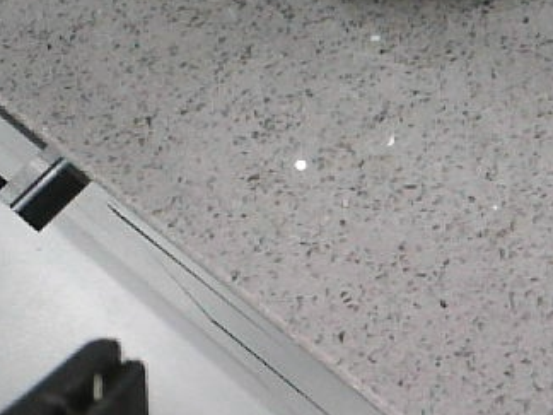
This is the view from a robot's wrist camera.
### Find the depth of pixel (200, 238). (in centimetres) Round it. Return JSON.
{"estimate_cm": 31}

### Estimate the distance between the camera and pixel (67, 373). (in centimetres) Round it. Return JSON.
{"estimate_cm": 10}

### Is the camera more than 200 centimetres away from pixel (178, 388)? Return JSON.
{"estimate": false}

### What depth does the camera see pixel (454, 272) at (centimetres)? Round it. Return JSON.
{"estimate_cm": 28}

### Farther one, pixel (374, 371) or pixel (202, 98)? Return JSON.
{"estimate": "pixel (202, 98)"}

### Checking: how far is pixel (157, 2) from my camera right now (centimetres)? Round it. Return JSON.
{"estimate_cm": 37}

### What's the spatial distance between pixel (178, 388) and pixel (454, 272) (centimetres)? Round it. Return JSON.
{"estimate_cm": 92}

